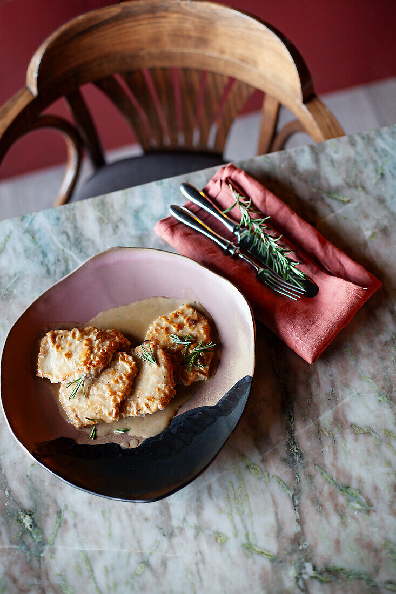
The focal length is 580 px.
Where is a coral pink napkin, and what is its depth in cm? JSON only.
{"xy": [311, 255], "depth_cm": 70.0}
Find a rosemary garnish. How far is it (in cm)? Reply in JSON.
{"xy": [266, 241], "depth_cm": 68.3}
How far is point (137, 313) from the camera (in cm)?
66.9
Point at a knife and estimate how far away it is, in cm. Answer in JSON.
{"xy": [238, 232], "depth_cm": 70.1}
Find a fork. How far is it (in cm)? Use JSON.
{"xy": [238, 251], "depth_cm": 69.3}
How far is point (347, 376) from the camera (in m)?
0.662
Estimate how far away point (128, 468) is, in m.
0.606
